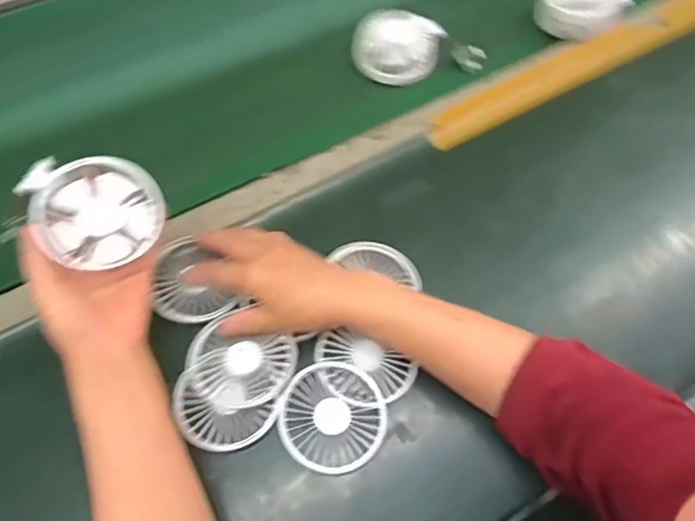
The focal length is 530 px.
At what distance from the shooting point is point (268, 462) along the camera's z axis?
1.451 ft

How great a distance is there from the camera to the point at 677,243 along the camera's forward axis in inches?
21.59

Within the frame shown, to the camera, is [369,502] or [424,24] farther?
[424,24]

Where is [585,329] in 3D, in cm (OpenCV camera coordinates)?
(23.4, 6.8, 53.2)

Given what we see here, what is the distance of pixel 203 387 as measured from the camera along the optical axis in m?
0.450

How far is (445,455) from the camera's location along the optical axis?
0.454 metres

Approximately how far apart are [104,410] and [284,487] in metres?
0.157

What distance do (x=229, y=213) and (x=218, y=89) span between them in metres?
0.267

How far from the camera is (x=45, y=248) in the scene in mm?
395

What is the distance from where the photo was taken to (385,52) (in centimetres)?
60.4

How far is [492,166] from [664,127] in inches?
7.93

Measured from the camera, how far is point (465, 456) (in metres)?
0.453

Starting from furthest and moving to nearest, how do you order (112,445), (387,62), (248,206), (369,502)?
(387,62)
(248,206)
(369,502)
(112,445)

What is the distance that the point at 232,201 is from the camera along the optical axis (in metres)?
0.537

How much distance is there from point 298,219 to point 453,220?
0.160 metres

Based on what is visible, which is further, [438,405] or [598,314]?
[598,314]

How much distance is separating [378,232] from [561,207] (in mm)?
195

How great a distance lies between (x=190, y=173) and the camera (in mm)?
706

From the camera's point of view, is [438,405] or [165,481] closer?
[165,481]

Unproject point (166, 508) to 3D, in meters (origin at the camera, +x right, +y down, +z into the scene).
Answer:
(-0.125, 0.172, 0.364)

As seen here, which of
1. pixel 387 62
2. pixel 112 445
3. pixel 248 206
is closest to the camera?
pixel 112 445

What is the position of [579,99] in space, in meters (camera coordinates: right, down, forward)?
(0.258, -0.180, 0.604)

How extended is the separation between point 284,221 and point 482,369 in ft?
0.764
